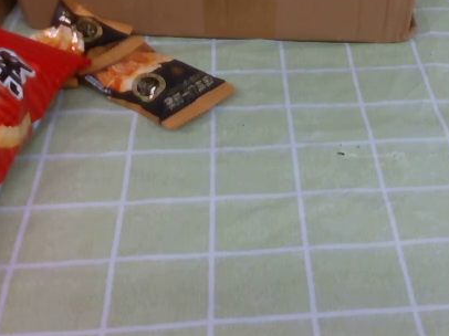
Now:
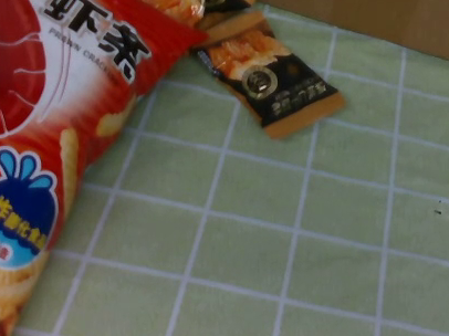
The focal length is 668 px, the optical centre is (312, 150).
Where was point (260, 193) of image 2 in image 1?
[171, 178]
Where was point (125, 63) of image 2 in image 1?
[10, 80]
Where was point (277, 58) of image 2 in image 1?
[160, 64]
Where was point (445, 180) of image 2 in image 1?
[341, 129]
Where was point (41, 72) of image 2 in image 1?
out of view
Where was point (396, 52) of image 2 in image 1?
[273, 45]
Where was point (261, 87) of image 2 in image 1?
[151, 90]
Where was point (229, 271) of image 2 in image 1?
[155, 244]
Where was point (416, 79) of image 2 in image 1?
[296, 61]
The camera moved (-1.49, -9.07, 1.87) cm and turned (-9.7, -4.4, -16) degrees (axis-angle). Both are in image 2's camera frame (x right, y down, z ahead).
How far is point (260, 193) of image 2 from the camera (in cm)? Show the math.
In image 1: (171, 178)
Lens distortion: small
Without the rotation = (171, 178) rotated by (9.7, 4.4, 16) degrees = (235, 33)
Parallax in y = 33 − 193 = -160 px
Pixels from centre = 33 − 150 = -117 px
Depth = (focal length × move down − pixels from centre × move ahead) / parallax = (668 × (-9.07) − (-117) × 1.87) / (-160) = (-6058.76 − (-218.79)) / (-160) = -5839.97 / (-160) = 36.5 cm
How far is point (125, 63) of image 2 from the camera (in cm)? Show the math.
In image 1: (10, 80)
Lens distortion: small
Without the rotation = (10, 80) rotated by (9.7, 4.4, 16) degrees = (105, -108)
Parallax in y = -108 − 63 = -171 px
Pixels from centre = -108 − 150 = -258 px
Depth = (focal length × move down − pixels from centre × move ahead) / parallax = (668 × (-9.07) − (-258) × 1.87) / (-171) = (-6058.76 − (-482.46)) / (-171) = -5576.3 / (-171) = 32.6 cm
